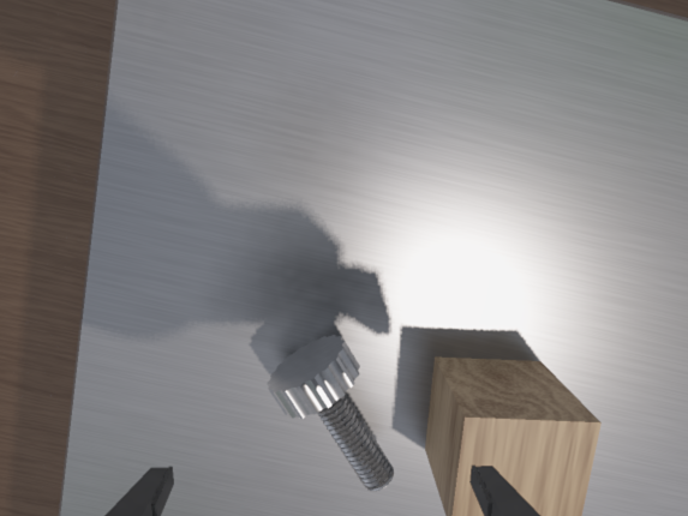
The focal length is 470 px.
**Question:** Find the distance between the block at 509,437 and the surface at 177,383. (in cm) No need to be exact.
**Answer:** Around 15 centimeters, point to point.

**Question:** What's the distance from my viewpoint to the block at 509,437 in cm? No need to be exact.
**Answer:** About 18 centimeters from the camera.

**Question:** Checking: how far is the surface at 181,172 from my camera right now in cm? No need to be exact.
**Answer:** Around 20 centimeters.

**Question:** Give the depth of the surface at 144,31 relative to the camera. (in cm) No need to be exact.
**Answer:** 19 centimeters or so.

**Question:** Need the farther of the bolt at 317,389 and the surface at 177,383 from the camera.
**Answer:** the surface at 177,383

